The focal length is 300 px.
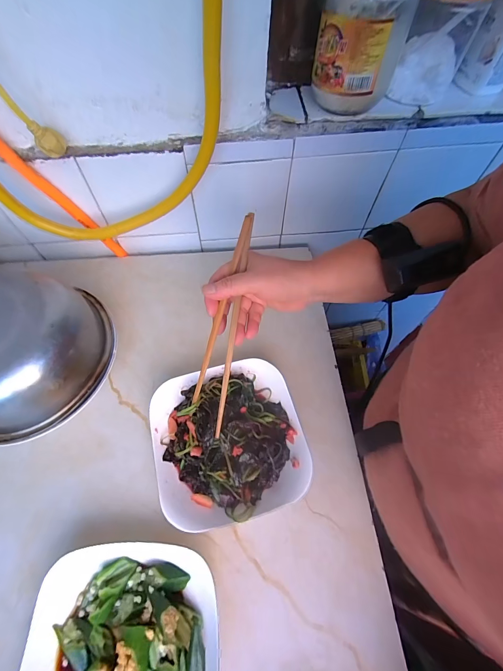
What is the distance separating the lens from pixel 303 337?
0.479 meters

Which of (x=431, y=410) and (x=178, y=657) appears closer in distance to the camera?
(x=431, y=410)

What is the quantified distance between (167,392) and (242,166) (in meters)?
0.335

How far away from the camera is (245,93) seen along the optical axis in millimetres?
349

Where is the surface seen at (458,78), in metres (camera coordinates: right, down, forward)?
(0.272, -0.339, 0.396)

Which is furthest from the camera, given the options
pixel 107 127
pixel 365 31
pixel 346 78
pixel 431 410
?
pixel 107 127

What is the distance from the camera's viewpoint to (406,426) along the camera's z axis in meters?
0.254

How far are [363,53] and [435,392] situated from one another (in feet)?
1.143

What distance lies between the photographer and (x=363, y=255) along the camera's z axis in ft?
1.022

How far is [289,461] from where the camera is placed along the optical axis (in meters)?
0.377

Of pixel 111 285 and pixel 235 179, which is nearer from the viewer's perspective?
pixel 235 179

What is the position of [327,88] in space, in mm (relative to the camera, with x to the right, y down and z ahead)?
(89, -294, 349)

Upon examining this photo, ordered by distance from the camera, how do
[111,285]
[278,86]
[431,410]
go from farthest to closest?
[111,285] > [278,86] > [431,410]

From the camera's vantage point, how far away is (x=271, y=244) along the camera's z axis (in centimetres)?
56.8

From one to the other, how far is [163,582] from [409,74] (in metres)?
0.678

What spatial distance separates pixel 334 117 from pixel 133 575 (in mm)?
583

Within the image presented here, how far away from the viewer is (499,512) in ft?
0.571

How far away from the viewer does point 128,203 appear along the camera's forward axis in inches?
17.96

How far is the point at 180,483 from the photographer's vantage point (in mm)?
368

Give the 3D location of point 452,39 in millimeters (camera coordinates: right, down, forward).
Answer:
(237, -351, 354)

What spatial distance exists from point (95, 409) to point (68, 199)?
1.039 feet

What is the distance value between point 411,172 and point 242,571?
22.94 inches

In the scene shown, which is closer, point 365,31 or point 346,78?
point 365,31
